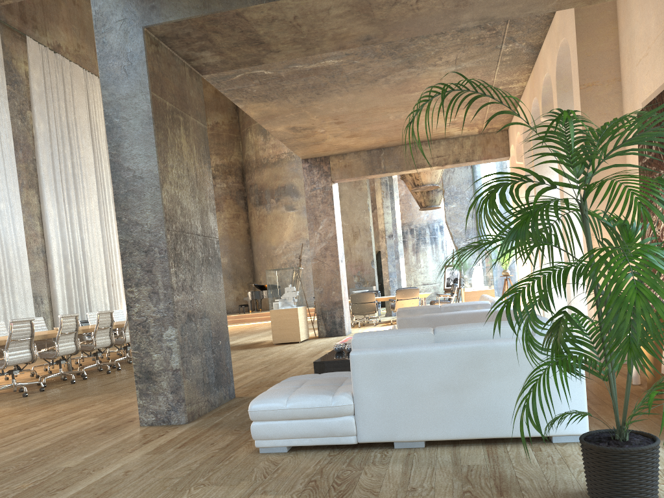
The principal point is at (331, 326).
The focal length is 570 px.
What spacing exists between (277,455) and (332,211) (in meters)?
9.16

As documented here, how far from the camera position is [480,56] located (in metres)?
7.40

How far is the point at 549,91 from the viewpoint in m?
7.53

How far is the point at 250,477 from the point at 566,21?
5623mm

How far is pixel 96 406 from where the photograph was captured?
6.12 meters

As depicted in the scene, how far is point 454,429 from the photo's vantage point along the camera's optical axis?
3416mm

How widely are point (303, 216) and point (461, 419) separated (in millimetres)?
23416

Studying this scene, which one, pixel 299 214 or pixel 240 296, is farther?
pixel 240 296

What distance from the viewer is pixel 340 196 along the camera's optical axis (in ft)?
62.6

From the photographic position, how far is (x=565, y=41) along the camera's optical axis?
621cm

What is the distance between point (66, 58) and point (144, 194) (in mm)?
15951

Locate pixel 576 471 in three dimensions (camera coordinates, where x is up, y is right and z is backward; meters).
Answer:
(-0.72, 1.21, -2.83)

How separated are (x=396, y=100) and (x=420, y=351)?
260 inches

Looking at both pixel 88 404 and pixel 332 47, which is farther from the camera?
pixel 88 404

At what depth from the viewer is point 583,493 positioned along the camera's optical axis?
2.54m

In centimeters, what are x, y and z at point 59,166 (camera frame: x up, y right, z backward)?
(458, -783, -1636)

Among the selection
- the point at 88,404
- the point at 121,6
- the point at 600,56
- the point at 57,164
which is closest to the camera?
the point at 121,6

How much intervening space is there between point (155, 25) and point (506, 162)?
80.9ft

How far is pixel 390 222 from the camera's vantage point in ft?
59.4

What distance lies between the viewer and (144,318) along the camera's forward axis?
481cm

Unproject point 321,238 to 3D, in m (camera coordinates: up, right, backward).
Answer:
(1.89, -0.22, -12.26)

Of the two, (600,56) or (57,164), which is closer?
(600,56)

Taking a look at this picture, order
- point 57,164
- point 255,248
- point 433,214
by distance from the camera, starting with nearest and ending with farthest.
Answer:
1. point 57,164
2. point 433,214
3. point 255,248
